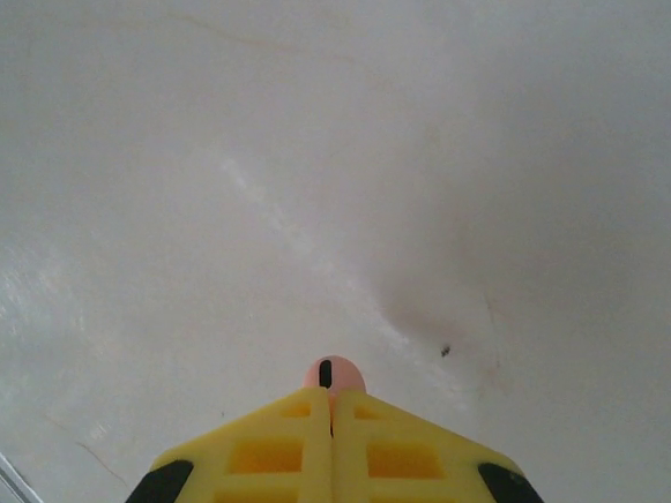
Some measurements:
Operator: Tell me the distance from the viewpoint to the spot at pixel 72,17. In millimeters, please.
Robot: 139
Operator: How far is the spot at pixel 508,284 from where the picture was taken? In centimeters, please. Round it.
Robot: 11
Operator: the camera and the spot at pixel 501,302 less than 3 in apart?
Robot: nope
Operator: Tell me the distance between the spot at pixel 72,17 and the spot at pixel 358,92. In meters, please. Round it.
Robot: 0.10
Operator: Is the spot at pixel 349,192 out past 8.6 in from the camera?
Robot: nope
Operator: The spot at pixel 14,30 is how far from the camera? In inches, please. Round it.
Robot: 6
